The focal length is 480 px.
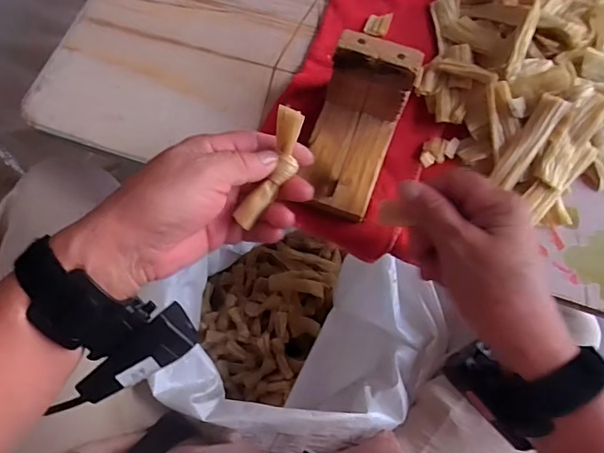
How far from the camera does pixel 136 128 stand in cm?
40.0

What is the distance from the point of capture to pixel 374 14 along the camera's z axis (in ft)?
1.443

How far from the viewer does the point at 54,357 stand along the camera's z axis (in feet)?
0.848

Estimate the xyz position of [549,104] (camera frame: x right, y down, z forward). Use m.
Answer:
(0.187, -0.093, 0.369)

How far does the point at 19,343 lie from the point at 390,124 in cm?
29.3

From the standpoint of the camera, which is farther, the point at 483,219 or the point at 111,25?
the point at 111,25

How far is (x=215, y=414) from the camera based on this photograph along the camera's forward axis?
15.62 inches

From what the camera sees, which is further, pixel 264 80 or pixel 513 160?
pixel 264 80

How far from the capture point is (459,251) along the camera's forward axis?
0.282 meters

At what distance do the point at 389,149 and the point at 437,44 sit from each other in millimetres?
116

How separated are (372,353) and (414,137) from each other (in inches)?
9.85

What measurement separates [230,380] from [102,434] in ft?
0.782

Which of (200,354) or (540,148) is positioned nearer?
(540,148)

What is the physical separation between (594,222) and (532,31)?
16.0cm

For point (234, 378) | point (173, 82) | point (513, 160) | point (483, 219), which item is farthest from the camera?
point (234, 378)

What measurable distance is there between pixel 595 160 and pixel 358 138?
0.186 metres

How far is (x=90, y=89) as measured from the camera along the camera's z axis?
40.8 centimetres

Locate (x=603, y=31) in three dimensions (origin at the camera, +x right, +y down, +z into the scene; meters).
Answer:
(0.244, -0.158, 0.396)

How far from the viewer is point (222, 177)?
0.917 feet

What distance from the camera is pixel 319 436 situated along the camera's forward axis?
42.6 cm

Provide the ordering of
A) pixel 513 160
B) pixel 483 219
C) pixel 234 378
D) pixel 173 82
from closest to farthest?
pixel 483 219
pixel 513 160
pixel 173 82
pixel 234 378

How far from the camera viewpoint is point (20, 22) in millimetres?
724

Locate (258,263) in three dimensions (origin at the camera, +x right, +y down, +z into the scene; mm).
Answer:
(-62, 53, 686)
